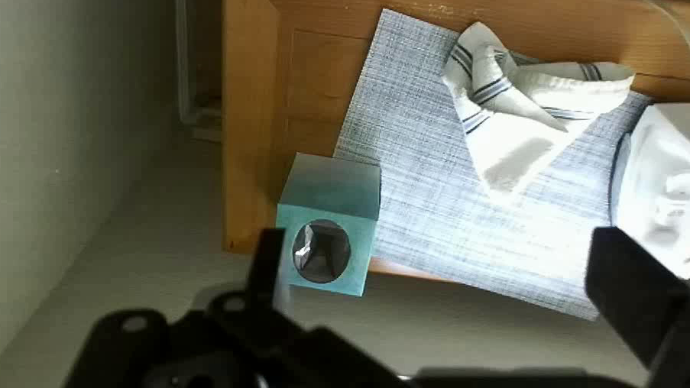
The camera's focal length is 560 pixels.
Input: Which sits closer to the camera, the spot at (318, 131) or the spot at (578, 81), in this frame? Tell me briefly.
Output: The closer one is the spot at (578, 81).
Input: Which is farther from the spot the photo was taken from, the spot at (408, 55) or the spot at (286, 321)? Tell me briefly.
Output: The spot at (408, 55) is the more distant one.
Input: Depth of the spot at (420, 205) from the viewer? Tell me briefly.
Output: Somewhere near 0.753 m.
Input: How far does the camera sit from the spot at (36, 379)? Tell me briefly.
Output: Around 0.719 m.
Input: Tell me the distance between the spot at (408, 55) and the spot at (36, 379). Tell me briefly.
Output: 0.620 m or so.
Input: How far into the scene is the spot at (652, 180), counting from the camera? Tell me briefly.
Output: 0.663 m from the camera.
